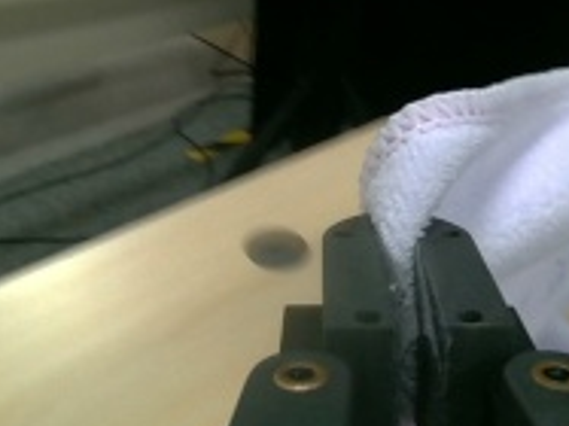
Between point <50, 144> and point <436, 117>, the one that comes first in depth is point <436, 117>.
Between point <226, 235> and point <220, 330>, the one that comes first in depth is point <220, 330>.
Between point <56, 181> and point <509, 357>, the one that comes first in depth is point <509, 357>.
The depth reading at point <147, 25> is 169.0 cm.
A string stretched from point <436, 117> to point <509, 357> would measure 5.9 cm.
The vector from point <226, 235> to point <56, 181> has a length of 120.5 cm.
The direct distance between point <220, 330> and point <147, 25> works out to 140.4 cm.
